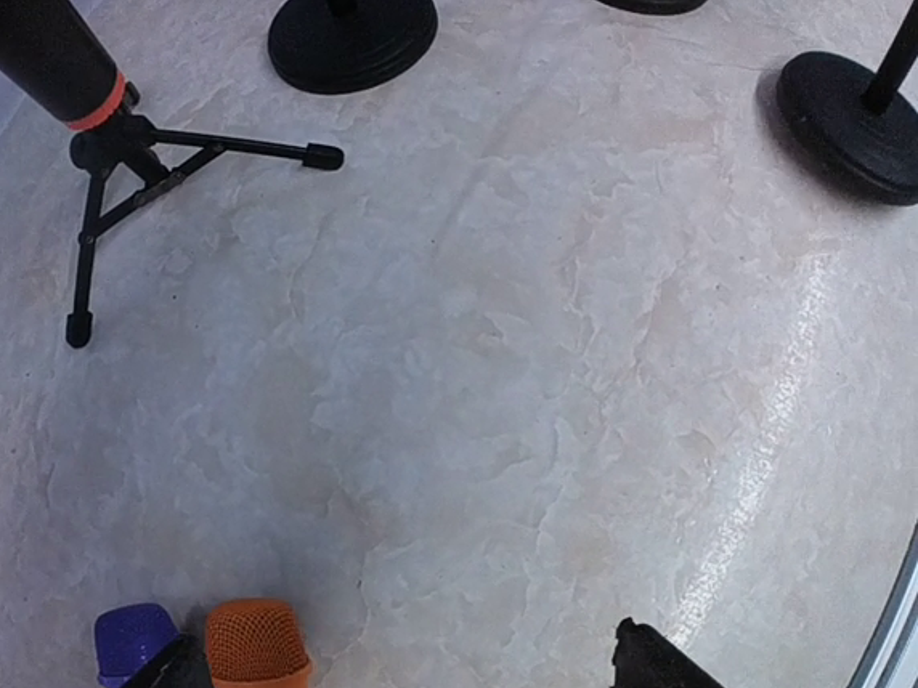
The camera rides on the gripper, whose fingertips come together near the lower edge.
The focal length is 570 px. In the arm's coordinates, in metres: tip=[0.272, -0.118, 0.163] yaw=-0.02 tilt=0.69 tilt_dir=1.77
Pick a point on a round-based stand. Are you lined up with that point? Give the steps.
Round-based stand: pixel (331, 44)
Where the gripper would land if lowered vertically: (473, 567)
Error right in the image ~ -0.066 m
Error up in the image ~ 0.295 m
Image right, in the arm's axes = (cos(yaw), sin(yaw)) = (cos(-0.02), sin(-0.02)) = (1.000, -0.020)
Image up, in the arm's axes = (-sin(yaw), cos(yaw)) = (0.020, 1.000)
Move = error right * image right + error up * image up = -0.066 * (1.000, -0.020) + 0.295 * (0.020, 1.000) = (-0.060, 0.296) m
New position = tip + move = (0.272, -0.118) + (-0.060, 0.296) = (0.212, 0.178) m
Distance to move = sqrt((-0.060)**2 + 0.296**2) = 0.302 m
Lined up (within 0.02 m)? 0.302 >= 0.02, so no
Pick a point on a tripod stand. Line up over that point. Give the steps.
Tripod stand: pixel (124, 140)
Where the gripper would land if lowered vertically: (473, 567)
Error right in the image ~ -0.158 m
Error up in the image ~ 0.206 m
Image right, in the arm's axes = (cos(yaw), sin(yaw)) = (cos(-0.02), sin(-0.02)) = (1.000, -0.020)
Image up, in the arm's axes = (-sin(yaw), cos(yaw)) = (0.020, 1.000)
Move = error right * image right + error up * image up = -0.158 * (1.000, -0.020) + 0.206 * (0.020, 1.000) = (-0.154, 0.209) m
New position = tip + move = (0.272, -0.118) + (-0.154, 0.209) = (0.118, 0.091) m
Distance to move = sqrt((-0.154)**2 + 0.209**2) = 0.260 m
Already lined up (within 0.02 m)? 0.260 >= 0.02, so no
